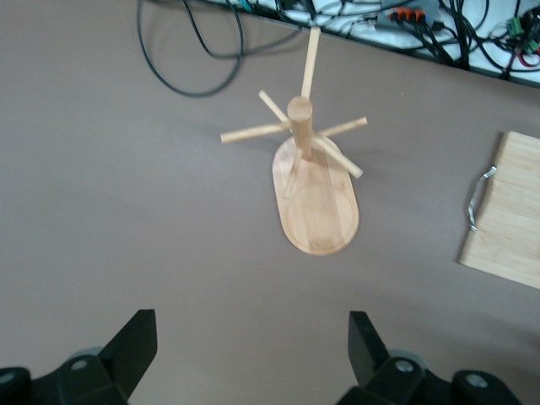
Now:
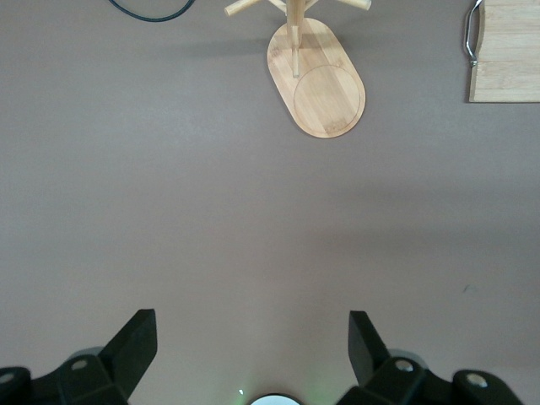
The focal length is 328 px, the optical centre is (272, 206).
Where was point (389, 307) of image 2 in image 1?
out of view
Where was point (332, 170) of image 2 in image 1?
[305, 285]
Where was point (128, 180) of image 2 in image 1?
[106, 228]
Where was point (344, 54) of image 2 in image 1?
[348, 179]
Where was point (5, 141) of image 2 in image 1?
[9, 154]
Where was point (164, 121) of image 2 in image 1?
[159, 185]
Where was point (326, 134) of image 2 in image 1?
[309, 249]
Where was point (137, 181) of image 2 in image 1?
[114, 232]
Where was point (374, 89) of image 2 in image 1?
[368, 221]
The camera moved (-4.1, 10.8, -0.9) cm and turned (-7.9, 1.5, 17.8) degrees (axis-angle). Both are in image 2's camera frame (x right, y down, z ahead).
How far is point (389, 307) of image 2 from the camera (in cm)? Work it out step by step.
Match in image 1: out of view, so can't triangulate
Depth ~ 66.4 cm
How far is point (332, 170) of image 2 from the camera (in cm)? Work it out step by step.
Match in image 1: (305, 285)
Lens distortion: small
Corrected for the turn = (305, 285) rotated by (7.9, -1.5, -17.8) degrees = (311, 227)
Shift in y = 227 - 170 = 57 px
Pixels from centre = 227 - 206 = 21 px
Depth = (focal length * move down - pixels from centre * move ahead) / shift = (328 * 10.8 - 21 * (-0.9)) / 57 = (3542.4 - (-18.9)) / 57 = 3561.3 / 57 = 62.5 cm
